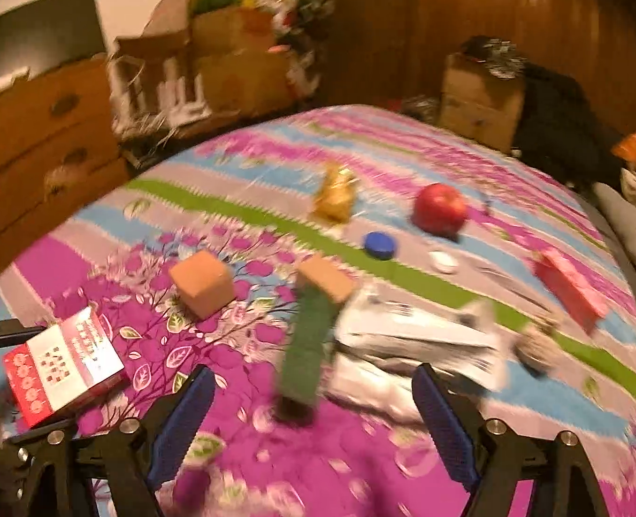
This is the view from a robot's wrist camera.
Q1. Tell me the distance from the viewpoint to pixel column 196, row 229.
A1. Roughly 12.0 inches.

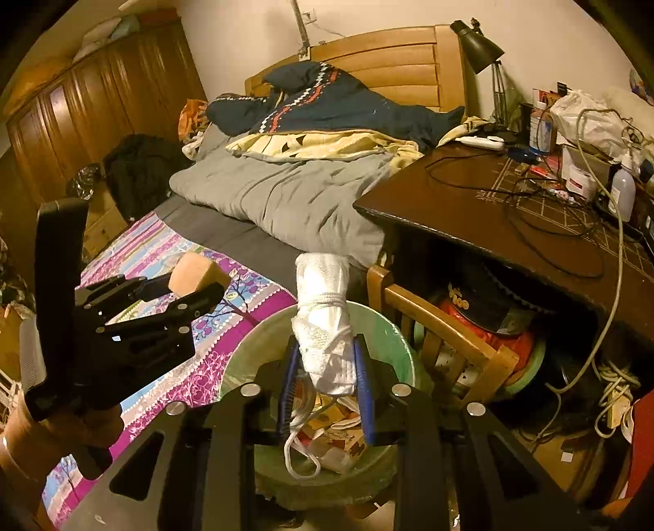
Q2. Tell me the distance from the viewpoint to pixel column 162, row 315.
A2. Roughly 5.2 inches.

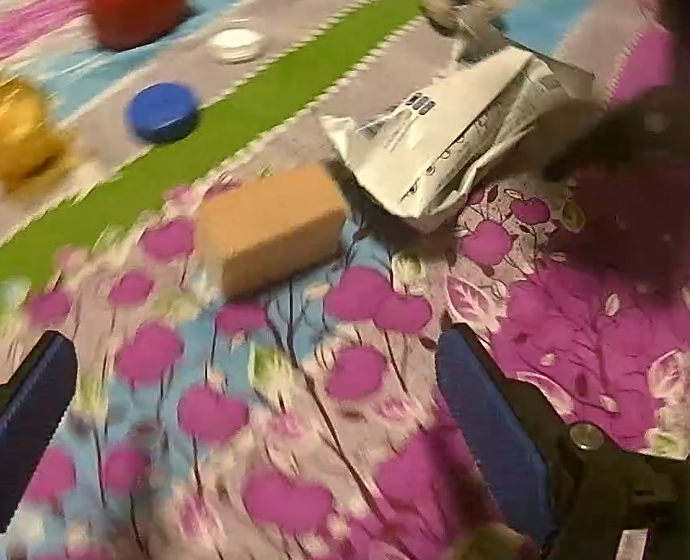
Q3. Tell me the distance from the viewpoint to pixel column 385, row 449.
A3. Roughly 6.2 inches.

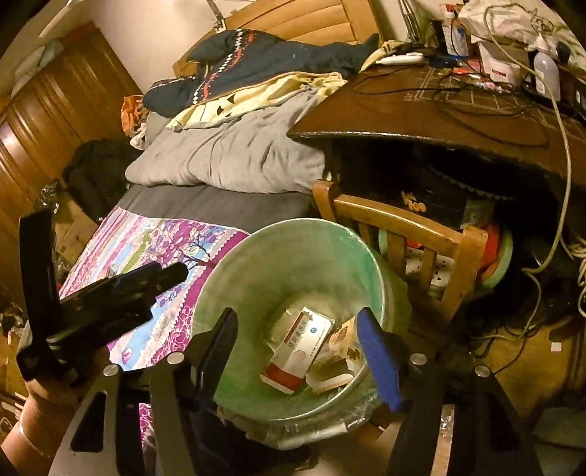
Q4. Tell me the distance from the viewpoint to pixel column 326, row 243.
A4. Roughly 12.3 inches.

